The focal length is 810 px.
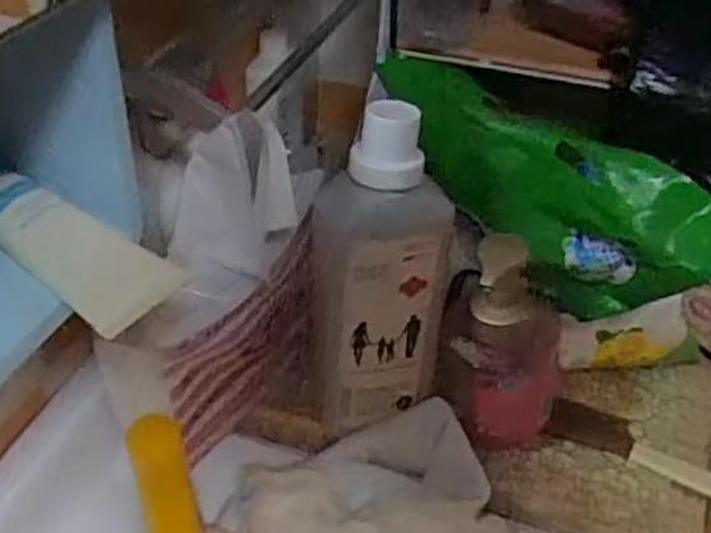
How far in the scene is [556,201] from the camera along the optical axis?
602 mm

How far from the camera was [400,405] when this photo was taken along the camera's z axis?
0.656m

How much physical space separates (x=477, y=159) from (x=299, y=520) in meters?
0.295

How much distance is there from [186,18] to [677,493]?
0.506m

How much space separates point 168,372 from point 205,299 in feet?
0.188

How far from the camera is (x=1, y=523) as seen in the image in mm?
595

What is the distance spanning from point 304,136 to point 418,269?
0.400 feet

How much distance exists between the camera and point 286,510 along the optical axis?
23.74 inches

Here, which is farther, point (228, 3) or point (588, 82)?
point (588, 82)

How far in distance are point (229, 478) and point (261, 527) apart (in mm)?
114

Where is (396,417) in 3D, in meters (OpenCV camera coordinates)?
(0.033, 0.120, 0.652)

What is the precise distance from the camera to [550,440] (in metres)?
0.677

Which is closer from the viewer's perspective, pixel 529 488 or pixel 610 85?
pixel 529 488

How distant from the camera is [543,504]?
63.1cm

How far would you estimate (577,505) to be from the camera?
630 mm

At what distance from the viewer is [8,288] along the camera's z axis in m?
0.440

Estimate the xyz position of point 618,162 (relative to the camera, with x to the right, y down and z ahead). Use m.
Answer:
(0.186, -0.074, 0.587)

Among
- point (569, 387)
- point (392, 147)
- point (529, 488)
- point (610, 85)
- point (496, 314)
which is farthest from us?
point (610, 85)

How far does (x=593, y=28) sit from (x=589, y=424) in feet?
1.297

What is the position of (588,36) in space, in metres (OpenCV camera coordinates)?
(0.230, -0.228, 0.820)

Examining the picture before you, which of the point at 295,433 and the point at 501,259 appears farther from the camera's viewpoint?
the point at 295,433

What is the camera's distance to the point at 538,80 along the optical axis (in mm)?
809

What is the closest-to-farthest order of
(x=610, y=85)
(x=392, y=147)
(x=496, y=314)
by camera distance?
(x=392, y=147) → (x=496, y=314) → (x=610, y=85)
